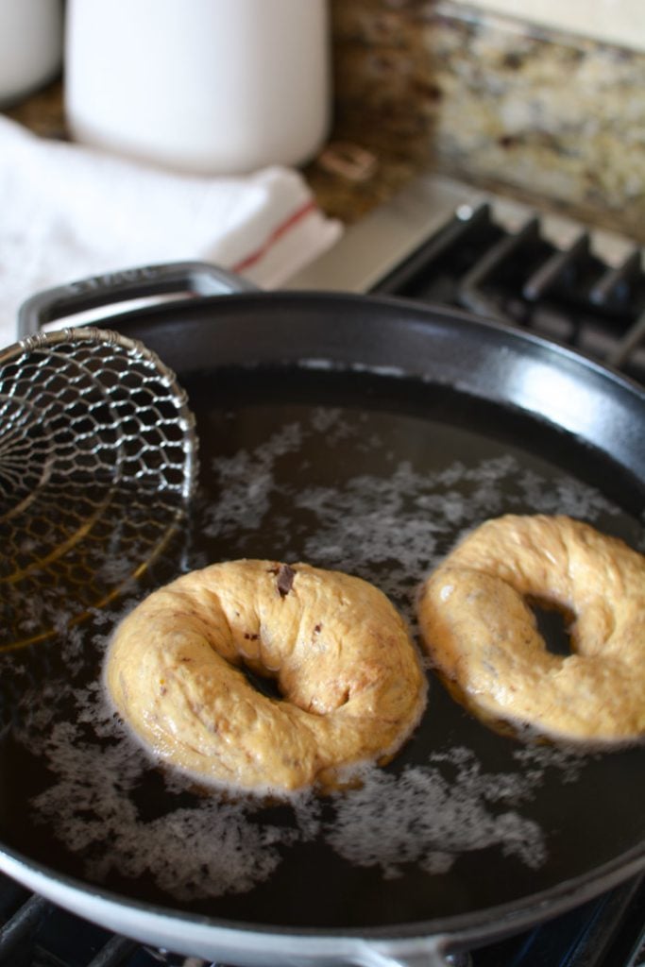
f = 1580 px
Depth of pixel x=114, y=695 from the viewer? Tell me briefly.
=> From the lens, pixel x=114, y=695 is about 57.1 cm away.
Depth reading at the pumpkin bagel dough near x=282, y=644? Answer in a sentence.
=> Relative to the camera, the pumpkin bagel dough near x=282, y=644 sits at a depth of 58.3 cm.
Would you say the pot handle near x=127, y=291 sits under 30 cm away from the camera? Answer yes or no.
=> no
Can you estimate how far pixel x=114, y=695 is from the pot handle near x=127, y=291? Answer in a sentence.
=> From the pot handle near x=127, y=291 to pixel x=114, y=695 it is 18.9 cm.
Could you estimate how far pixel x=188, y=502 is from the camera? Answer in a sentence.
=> Seen from the camera, pixel x=188, y=502 lies at a depth of 65.2 cm.
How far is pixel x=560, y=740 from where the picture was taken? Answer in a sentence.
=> Relative to the camera, pixel x=560, y=740 sits at a depth of 56.7 cm.
